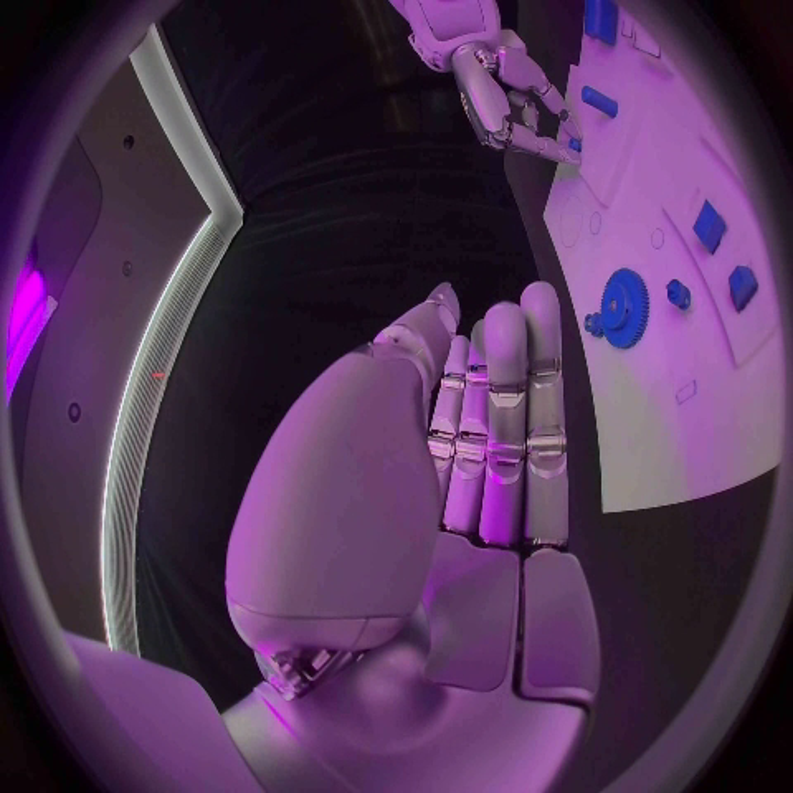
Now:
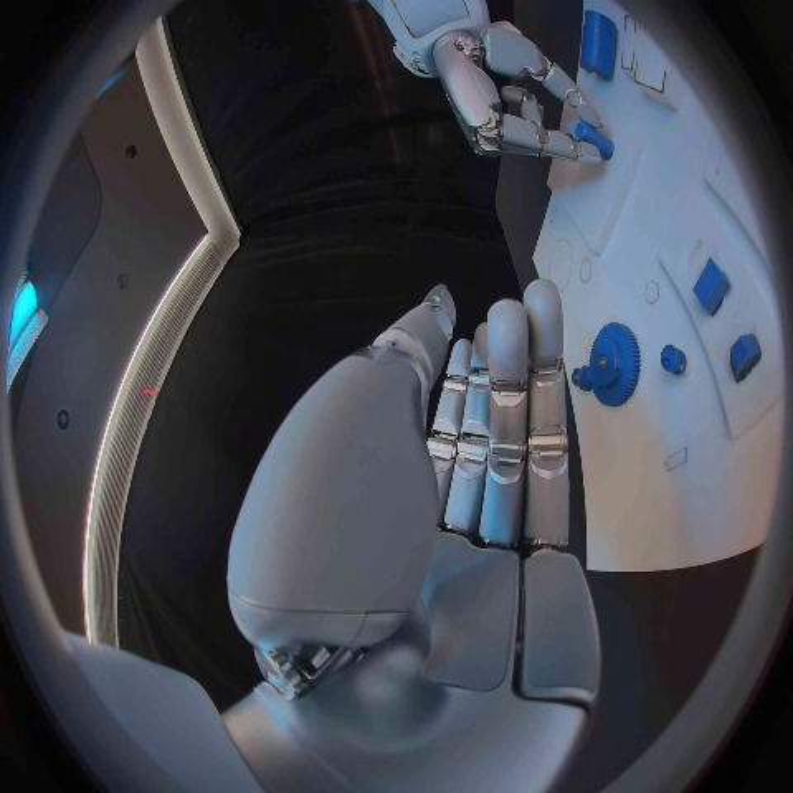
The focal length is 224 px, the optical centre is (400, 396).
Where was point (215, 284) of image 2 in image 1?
[221, 264]
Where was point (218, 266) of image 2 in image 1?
[223, 245]
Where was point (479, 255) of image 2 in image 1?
[488, 220]
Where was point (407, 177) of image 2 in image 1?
[412, 144]
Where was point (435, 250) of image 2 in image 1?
[443, 216]
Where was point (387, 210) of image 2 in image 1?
[393, 178]
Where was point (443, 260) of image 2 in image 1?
[451, 225]
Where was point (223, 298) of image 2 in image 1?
[230, 275]
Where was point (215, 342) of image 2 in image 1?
[224, 320]
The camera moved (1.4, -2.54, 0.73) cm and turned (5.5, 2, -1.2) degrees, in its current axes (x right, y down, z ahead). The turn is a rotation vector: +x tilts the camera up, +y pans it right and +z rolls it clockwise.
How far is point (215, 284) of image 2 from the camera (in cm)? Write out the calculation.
Match in image 1: (221, 264)
Lens distortion: too large to triangulate
Depth by eye ≈ 105.6 cm
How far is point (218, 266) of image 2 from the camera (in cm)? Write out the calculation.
Match in image 1: (223, 245)
Lens distortion: too large to triangulate
Depth by eye ≈ 108.5 cm
